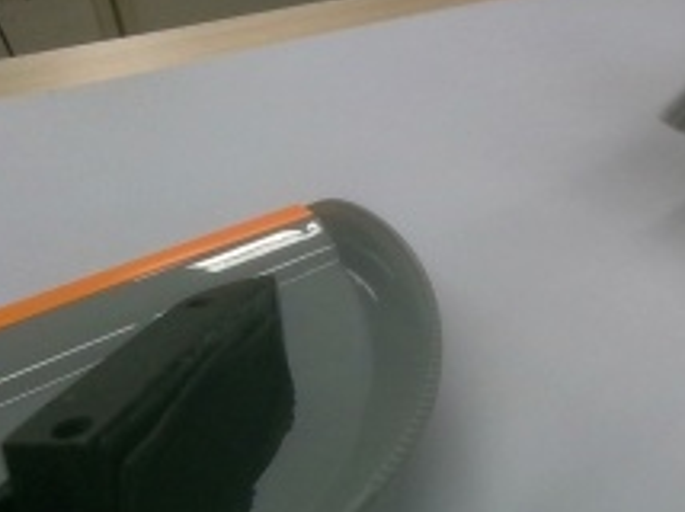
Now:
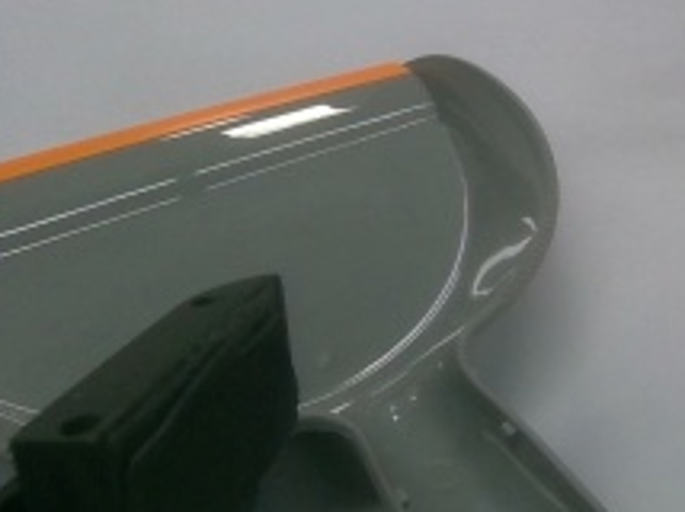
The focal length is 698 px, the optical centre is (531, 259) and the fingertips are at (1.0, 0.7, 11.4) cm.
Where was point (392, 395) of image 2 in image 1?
out of view
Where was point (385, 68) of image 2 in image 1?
[290, 211]
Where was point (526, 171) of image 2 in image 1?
[416, 320]
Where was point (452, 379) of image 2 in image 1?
out of view
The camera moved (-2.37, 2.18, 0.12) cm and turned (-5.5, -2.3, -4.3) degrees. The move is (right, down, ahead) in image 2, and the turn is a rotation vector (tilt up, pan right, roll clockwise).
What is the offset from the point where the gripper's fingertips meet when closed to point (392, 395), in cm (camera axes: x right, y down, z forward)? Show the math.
Same point in image 1: out of view, so can't triangulate
Depth by eye ≈ 12.9 cm
Right of the camera = (x - centre x) × depth / focal length = (392 - 531) × 12.9 / 698 = -2.6 cm
Down from the camera = (y - centre y) × depth / focal length = (395 - 259) × 12.9 / 698 = 2.5 cm
From the fingertips = (right, down, depth) - fingertips = (-2.6, 2.5, 12.9) - (1.0, 0.7, 11.4) = (-3.6, 1.8, 1.5) cm
Between the fingers? no
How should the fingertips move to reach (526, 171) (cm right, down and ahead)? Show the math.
Same point in image 1: (416, 320)
Lens distortion: small
With the camera's turn undone = (416, 320) rotated by (5.5, 2.3, 4.3) degrees = (443, 245)
Parallax in x = 443 - 526 = -83 px
Pixels from centre = 443 - 531 = -88 px
Depth = (focal length × move right - pixels from centre × move ahead) / parallax = (698 × (-2.37) - (-88) × 0.12) / (-83) = (-1654.26 - (-10.56)) / (-83) = -1643.7 / (-83) = 19.8 cm
Right of the camera = (x - centre x) × depth / focal length = (526 - 531) × 19.8 / 698 = -0.1 cm
Down from the camera = (y - centre y) × depth / focal length = (171 - 259) × 19.8 / 698 = -2.5 cm
From the fingertips = (right, down, depth) - fingertips = (-0.1, -2.5, 19.8) - (1.0, 0.7, 11.4) = (-1.1, -3.2, 8.4) cm
Between the fingers? no
